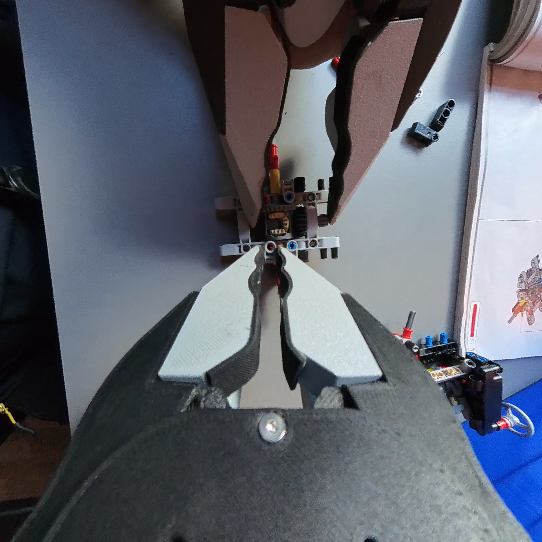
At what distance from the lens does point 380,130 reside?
0.114m

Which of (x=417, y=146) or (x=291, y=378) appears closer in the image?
(x=291, y=378)

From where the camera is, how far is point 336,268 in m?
0.190

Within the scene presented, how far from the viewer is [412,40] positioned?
91 mm

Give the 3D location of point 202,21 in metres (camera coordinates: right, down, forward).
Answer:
(-0.024, -0.088, 0.080)

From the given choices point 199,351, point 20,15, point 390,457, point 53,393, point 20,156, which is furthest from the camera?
point 53,393

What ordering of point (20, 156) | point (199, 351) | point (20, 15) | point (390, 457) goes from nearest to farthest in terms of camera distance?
point (390, 457), point (199, 351), point (20, 15), point (20, 156)

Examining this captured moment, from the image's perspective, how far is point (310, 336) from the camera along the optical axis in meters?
0.076

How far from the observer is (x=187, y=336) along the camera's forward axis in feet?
0.249

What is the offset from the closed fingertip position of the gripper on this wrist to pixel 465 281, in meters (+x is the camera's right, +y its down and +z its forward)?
(0.174, 0.023, 0.050)

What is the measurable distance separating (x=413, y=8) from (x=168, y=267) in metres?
0.182

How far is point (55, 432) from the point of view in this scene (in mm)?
851

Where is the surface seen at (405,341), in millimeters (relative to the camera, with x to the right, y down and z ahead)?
(111, 58, 187)

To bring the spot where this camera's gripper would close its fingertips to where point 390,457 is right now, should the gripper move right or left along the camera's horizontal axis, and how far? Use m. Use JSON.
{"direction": "right", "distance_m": 0.024}

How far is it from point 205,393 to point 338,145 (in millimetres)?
137

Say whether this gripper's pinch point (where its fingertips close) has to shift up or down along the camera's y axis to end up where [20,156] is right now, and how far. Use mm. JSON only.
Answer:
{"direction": "up", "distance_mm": 81}

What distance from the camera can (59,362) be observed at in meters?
0.251

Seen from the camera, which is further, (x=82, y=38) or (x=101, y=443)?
(x=82, y=38)

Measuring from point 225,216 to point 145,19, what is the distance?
0.135m

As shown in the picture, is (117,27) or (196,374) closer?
(196,374)

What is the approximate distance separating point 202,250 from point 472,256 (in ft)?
0.767

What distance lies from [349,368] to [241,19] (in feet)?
0.406

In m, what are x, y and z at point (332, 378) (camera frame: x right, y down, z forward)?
(0.017, 0.030, 0.064)

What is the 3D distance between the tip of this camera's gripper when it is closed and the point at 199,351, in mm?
93

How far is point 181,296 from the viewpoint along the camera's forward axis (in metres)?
0.173

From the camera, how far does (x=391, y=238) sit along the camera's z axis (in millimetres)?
194

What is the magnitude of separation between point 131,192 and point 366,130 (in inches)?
6.05
